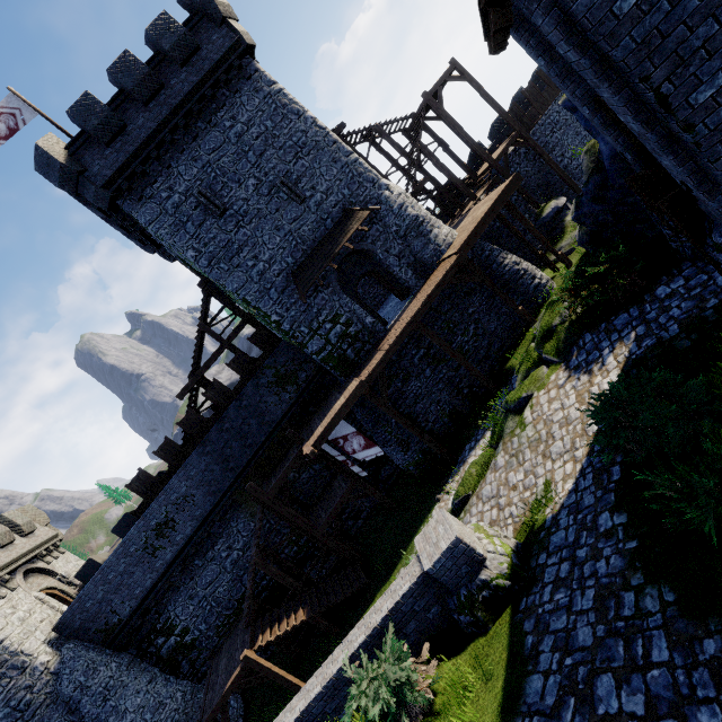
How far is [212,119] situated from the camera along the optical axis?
17562 mm

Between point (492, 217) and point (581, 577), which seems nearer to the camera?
point (581, 577)

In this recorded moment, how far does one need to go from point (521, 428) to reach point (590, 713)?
7.64 metres

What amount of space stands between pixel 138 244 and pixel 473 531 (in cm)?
2661

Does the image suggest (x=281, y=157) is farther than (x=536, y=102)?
No

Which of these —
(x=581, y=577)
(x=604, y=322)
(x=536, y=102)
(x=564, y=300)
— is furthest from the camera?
(x=536, y=102)

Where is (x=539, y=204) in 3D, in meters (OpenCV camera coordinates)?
(11.49, -10.04, 23.19)

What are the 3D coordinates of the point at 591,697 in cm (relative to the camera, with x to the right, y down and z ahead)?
(276, 403, 432)

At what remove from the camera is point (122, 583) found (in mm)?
17891

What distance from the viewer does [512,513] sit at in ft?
32.3

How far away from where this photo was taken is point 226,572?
19.6 m

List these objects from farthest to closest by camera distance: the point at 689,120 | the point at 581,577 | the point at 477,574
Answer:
the point at 477,574 > the point at 581,577 > the point at 689,120

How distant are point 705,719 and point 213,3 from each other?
84.7 feet

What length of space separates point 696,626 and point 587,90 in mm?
9991

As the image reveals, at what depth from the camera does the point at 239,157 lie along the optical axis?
17.8 m

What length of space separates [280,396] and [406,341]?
25.2 ft

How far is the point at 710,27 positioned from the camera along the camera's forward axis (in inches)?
168

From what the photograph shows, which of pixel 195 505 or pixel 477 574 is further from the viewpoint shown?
pixel 195 505

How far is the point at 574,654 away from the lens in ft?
16.2

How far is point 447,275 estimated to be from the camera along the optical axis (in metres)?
17.1

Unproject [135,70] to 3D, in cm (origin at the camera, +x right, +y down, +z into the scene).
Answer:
(-995, -1284, 1596)

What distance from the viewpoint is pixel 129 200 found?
55.5 ft

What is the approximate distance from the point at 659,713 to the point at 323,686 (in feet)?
21.2
